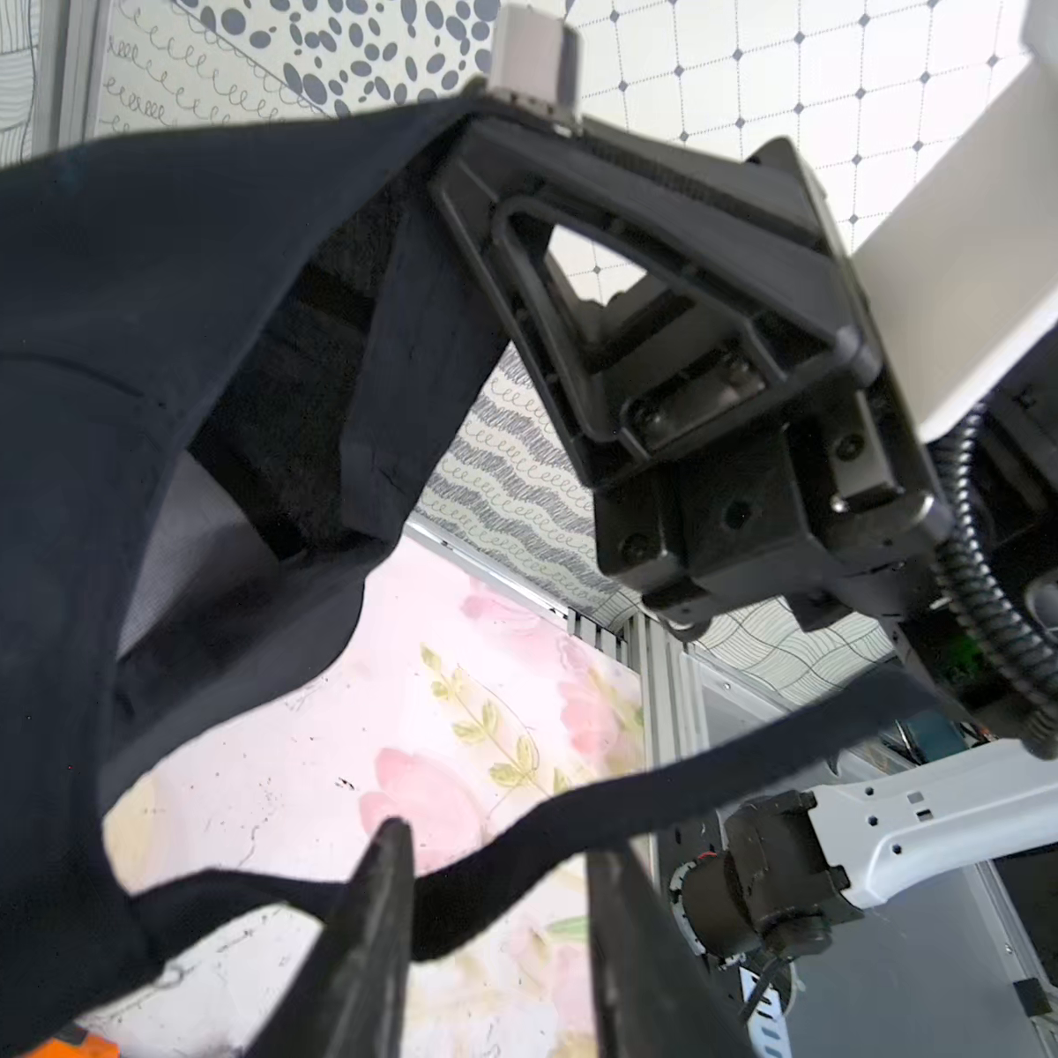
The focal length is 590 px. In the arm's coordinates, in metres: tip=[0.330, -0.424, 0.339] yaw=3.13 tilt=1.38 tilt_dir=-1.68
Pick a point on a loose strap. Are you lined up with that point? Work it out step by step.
Loose strap: at (671, 777)
Going straight down, the gripper lands at: (500, 850)
Error right in the picture ≈ 0.016 m
Error up in the picture ≈ 0.003 m
Picture right, in the arm's axes = (cos(yaw), sin(yaw)) = (cos(3.13), sin(3.13)) = (-1.000, 0.012)
Picture up, in the arm's axes = (-sin(yaw), cos(yaw)) = (-0.012, -1.000)
Move = error right · picture right + error up · picture up = 0.016 · (-1.000, 0.012) + 0.003 · (-0.012, -1.000) = (-0.016, -0.003) m
Goal = tip + move = (0.330, -0.424) + (-0.016, -0.003) = (0.314, -0.427) m
Distance to move = √((-0.016)² + (-0.003)²) = 0.016 m
Lined up (within 0.02 m)? 0.016 < 0.02, so yes
